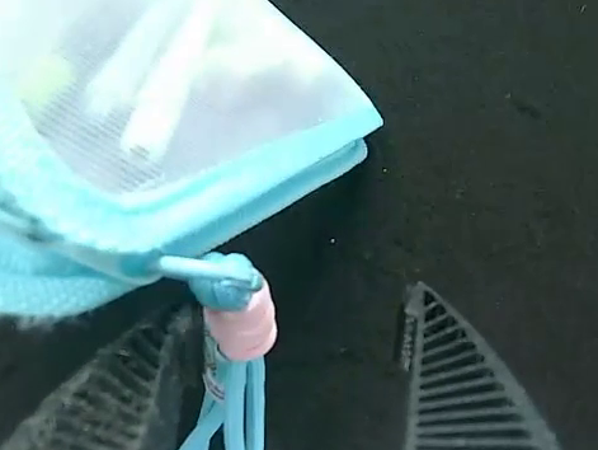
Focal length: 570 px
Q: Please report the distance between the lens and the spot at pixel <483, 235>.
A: about 26.8 centimetres
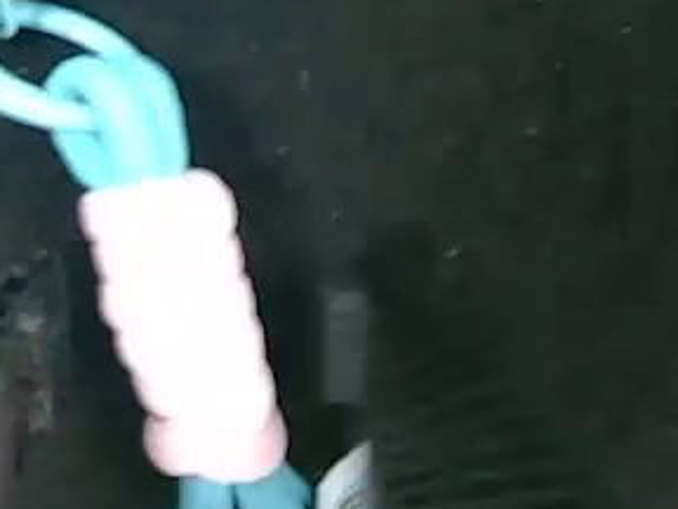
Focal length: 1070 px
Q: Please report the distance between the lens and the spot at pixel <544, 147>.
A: about 14.1 centimetres
